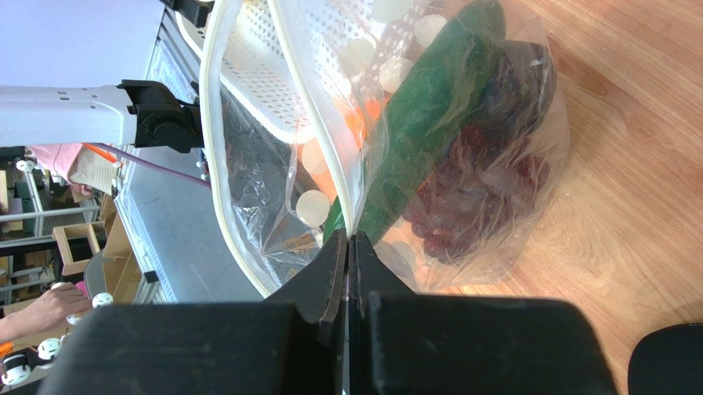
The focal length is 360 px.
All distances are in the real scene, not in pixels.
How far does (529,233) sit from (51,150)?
1.11 m

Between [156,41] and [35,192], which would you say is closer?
[156,41]

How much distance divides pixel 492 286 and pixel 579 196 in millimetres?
106

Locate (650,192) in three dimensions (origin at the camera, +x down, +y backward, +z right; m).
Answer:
(-0.003, -0.242, 0.210)

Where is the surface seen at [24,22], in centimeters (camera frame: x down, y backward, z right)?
(-28.5, -57.6, -52.7)

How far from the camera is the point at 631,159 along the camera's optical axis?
0.25 meters

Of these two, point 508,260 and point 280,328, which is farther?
point 508,260

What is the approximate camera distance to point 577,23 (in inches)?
10.22

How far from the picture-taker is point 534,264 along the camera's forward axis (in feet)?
0.97

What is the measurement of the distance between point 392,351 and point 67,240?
14.352 feet

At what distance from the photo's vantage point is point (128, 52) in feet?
2.31

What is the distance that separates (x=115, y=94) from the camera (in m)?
0.43

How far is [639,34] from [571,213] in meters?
0.13

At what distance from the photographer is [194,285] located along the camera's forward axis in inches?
27.98

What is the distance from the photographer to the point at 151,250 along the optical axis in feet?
2.77

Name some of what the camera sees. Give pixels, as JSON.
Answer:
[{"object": "zipper", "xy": [327, 144]}, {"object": "grapes", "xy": [486, 189]}, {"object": "cucumber", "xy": [429, 107]}, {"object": "bag", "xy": [536, 132]}, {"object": "orange", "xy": [359, 125]}]

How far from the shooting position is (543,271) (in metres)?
0.29
